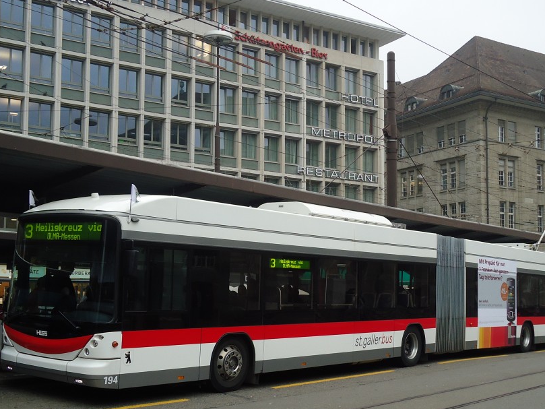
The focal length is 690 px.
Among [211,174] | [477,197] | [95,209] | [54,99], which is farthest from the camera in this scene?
[477,197]

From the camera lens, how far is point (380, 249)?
14.6 metres

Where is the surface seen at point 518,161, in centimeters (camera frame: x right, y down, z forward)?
(2114, -373, 5820)

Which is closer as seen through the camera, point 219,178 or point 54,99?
point 219,178

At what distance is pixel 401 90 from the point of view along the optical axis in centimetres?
7015

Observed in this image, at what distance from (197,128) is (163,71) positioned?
179 inches

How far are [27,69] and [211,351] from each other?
36148mm

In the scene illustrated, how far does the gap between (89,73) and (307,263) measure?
35218mm

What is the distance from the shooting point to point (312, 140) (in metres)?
53.9

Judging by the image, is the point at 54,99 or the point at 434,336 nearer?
the point at 434,336

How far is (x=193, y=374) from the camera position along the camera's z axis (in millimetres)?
10293

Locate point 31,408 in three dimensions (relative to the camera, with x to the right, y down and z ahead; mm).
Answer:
(-3120, 2656, 9019)

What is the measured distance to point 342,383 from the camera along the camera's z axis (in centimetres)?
1244

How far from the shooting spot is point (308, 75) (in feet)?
177

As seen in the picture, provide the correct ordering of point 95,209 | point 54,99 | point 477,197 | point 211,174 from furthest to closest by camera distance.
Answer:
point 477,197, point 54,99, point 211,174, point 95,209

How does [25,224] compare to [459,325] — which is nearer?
[25,224]

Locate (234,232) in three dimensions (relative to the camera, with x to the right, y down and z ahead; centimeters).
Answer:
(-61, 45, 1120)

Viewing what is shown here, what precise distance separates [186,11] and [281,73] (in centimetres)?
952

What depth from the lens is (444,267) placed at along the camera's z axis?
54.6ft

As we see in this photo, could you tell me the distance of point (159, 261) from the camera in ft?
32.8

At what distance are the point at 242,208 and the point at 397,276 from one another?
502 cm

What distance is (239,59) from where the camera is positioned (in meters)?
49.4

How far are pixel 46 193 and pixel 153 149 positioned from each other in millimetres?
30582
